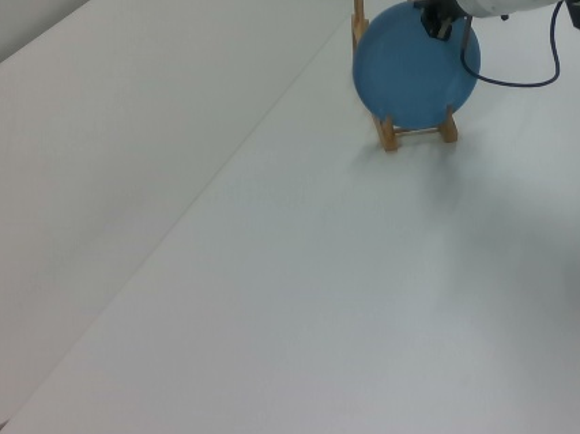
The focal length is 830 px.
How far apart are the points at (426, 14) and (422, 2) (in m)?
0.031
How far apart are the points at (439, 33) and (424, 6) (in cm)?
6.5
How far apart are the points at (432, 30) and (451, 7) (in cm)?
5.9
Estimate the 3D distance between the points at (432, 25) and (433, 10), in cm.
4.7
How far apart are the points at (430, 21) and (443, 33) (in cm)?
2.7
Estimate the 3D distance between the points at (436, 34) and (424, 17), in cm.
4.8
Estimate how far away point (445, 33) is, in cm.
113.5
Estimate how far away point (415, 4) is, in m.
1.204
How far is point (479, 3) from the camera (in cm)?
99.7
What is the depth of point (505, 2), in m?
0.952
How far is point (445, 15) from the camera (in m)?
1.110
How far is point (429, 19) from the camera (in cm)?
114.7
